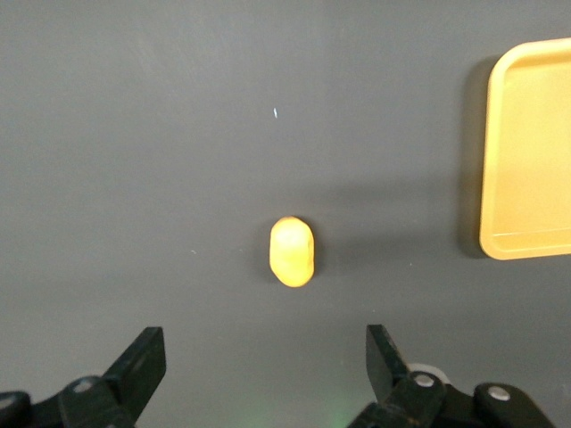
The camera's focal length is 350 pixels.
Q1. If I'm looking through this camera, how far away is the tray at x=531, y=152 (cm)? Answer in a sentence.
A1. Seen from the camera, the tray at x=531, y=152 lies at a depth of 43.8 centimetres.

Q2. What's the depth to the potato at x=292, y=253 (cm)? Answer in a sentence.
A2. In camera coordinates, the potato at x=292, y=253 has a depth of 42.8 centimetres.

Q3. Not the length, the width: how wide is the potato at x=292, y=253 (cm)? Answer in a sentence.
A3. To fit around the potato at x=292, y=253, the fingers should spread 5.8 centimetres.

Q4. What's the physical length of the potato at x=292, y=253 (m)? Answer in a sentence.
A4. The span of the potato at x=292, y=253 along its longest direction is 0.092 metres.

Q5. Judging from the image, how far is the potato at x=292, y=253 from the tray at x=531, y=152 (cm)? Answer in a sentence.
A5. The direct distance between the potato at x=292, y=253 and the tray at x=531, y=152 works out to 33.1 centimetres.

